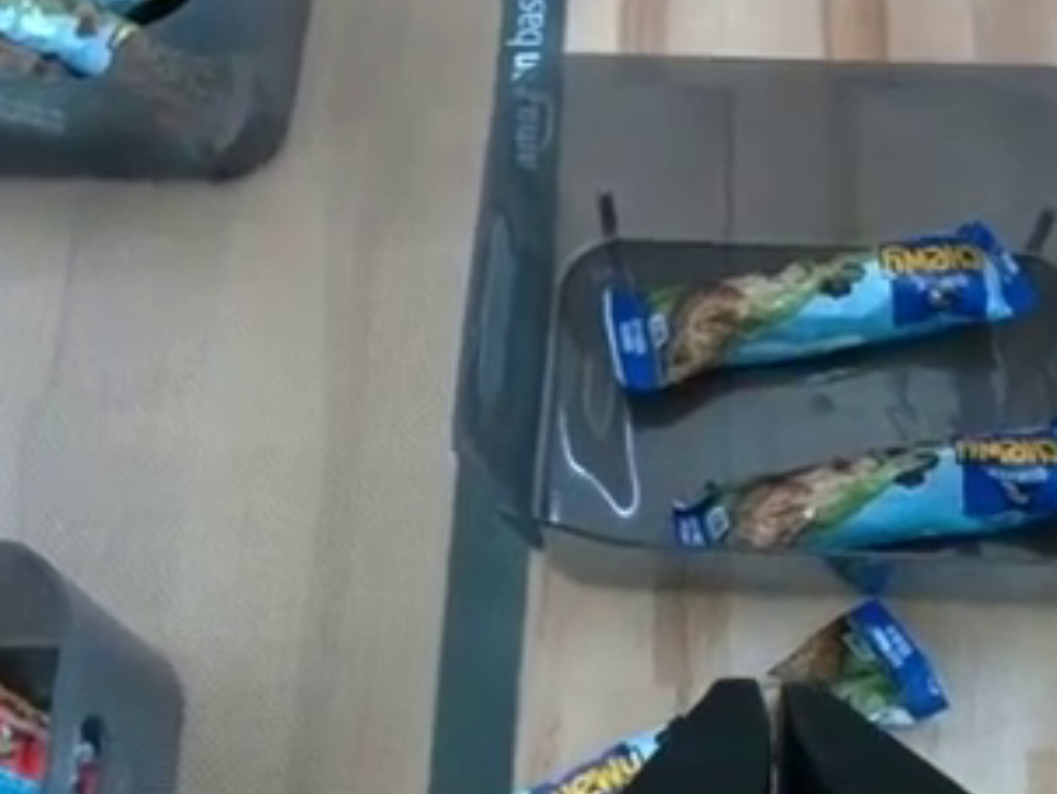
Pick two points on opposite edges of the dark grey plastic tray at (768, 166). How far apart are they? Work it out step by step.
Physical size ≈ 15.3 cm
Opposite edges: (852, 582), (864, 64)
Size in the image = √((864 − 852)² + (582 − 64)²) = 518 px
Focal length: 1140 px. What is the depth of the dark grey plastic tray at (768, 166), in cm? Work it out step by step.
Depth = focal length × physical size ÷ size in the image = 1140 × 15.3 ÷ 518 = 33.7 cm
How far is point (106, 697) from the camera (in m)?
0.290
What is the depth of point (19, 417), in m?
0.374
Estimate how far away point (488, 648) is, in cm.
34.5
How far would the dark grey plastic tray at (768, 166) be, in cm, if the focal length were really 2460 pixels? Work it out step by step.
Depth = focal length × physical size ÷ size in the image = 2460 × 15.3 ÷ 518 = 72.7 cm
